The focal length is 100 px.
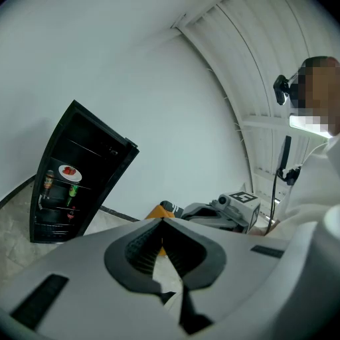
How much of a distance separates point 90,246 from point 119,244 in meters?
0.020

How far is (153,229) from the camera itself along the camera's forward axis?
93mm

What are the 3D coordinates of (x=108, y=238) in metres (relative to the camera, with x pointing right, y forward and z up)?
(-0.047, 0.060, -0.053)

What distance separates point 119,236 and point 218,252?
73mm

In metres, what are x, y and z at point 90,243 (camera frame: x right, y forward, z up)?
(-0.055, 0.048, -0.052)

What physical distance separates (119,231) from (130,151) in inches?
19.52

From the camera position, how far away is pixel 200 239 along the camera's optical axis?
6.4 cm

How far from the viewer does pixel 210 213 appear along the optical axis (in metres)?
0.212

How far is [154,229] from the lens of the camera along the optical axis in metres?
0.095

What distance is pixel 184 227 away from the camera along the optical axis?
0.084 metres

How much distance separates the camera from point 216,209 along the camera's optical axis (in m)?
0.215

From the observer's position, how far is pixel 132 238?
0.067m

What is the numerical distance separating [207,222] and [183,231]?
0.318 ft

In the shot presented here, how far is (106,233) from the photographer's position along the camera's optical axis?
0.217 feet

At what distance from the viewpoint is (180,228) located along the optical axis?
0.275 feet

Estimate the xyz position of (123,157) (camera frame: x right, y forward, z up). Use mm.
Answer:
(-257, 515, 68)
